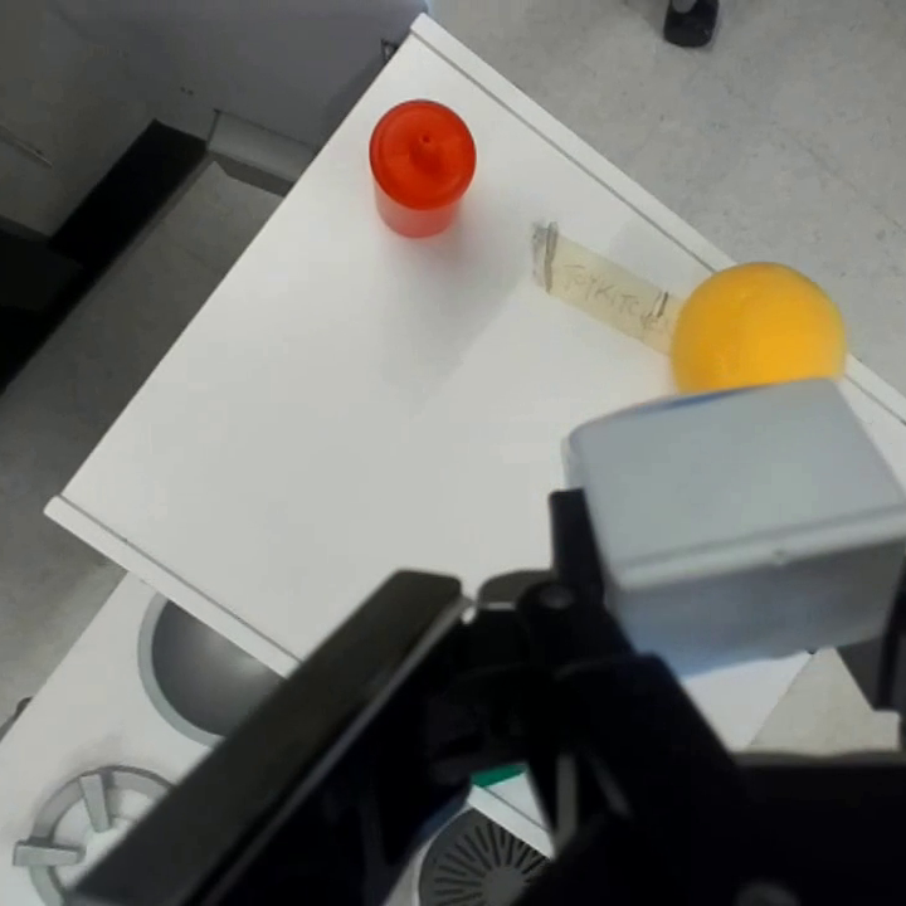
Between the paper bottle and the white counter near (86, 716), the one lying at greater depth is the white counter.
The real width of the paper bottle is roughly 4.7 cm.
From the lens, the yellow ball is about 34.3 cm away.
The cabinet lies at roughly 38.3 cm from the camera.
